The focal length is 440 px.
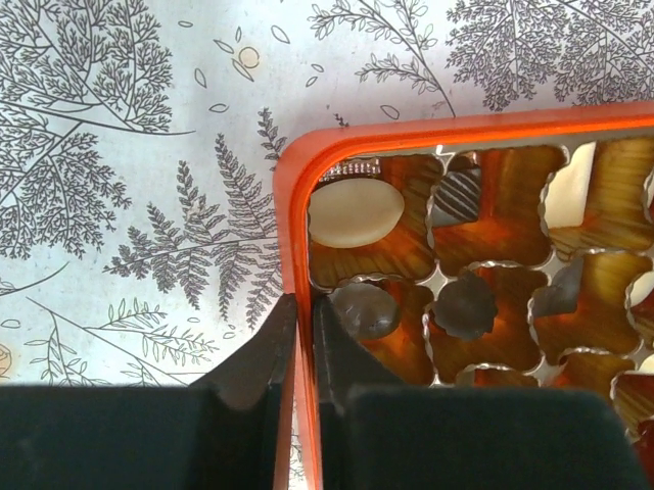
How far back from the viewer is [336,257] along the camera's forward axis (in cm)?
16.6

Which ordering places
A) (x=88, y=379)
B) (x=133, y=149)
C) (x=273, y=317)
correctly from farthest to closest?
(x=88, y=379), (x=133, y=149), (x=273, y=317)

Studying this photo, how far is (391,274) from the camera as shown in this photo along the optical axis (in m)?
0.165

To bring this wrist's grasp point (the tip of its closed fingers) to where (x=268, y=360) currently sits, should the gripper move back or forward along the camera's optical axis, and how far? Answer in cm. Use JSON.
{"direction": "back", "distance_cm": 6.0}

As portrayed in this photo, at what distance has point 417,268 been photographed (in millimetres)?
168

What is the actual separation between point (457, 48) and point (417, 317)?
0.353 ft

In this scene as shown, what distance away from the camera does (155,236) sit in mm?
172

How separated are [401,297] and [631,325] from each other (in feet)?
0.316

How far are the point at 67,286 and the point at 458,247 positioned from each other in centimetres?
15.5

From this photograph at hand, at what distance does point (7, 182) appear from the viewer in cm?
15.5

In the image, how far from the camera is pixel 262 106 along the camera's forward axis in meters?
0.166

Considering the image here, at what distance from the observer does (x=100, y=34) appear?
148 mm

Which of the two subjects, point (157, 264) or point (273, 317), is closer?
point (273, 317)

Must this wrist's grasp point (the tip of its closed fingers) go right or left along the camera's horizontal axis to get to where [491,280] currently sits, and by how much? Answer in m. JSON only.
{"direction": "right", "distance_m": 0.072}

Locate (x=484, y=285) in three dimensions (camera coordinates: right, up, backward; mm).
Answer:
(62, -16, -176)

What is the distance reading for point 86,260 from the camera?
0.169m

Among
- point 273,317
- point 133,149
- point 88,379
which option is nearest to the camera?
point 273,317

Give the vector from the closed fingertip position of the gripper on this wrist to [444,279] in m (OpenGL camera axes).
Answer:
(0.051, 0.007, -0.019)

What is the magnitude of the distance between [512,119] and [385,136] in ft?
0.163

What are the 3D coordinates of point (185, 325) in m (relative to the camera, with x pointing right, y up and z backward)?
(-0.061, -0.034, -0.185)

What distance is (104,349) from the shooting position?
0.181 metres

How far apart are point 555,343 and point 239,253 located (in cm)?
13.6

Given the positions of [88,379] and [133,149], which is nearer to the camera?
[133,149]

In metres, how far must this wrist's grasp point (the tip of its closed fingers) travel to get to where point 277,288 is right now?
0.042

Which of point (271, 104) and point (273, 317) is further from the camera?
point (271, 104)

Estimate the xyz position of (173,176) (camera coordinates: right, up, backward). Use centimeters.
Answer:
(-5.9, 2.6, -16.7)

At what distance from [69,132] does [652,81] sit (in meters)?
0.242
